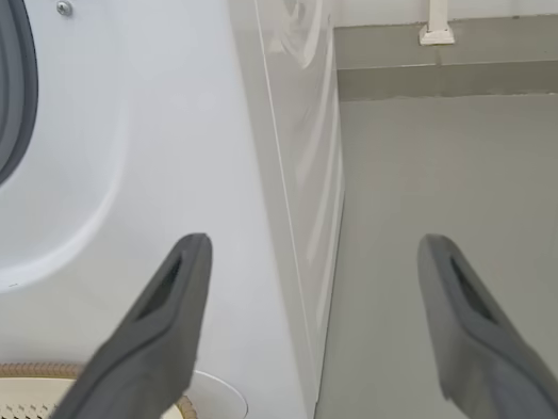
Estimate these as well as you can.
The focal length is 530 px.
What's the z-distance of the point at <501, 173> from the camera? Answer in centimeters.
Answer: 87.7 cm
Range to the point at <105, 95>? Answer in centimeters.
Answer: 33.3 cm
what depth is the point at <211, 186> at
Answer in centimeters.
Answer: 34.0 cm
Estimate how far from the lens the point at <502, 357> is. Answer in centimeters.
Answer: 7.8 cm
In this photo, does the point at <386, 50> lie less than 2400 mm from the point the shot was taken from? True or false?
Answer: true
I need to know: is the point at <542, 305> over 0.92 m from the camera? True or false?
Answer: false
